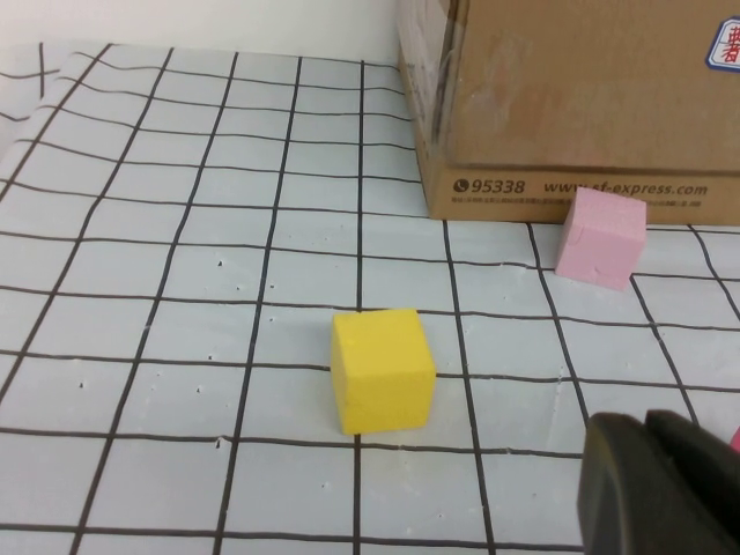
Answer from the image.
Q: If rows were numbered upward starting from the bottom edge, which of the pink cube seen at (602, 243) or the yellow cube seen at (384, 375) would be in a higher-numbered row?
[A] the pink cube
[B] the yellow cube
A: [A] the pink cube
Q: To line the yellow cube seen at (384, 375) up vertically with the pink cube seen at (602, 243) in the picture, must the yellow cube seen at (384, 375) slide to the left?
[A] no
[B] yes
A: [A] no
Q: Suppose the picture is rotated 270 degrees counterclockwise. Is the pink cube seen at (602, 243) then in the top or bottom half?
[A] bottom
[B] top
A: [A] bottom
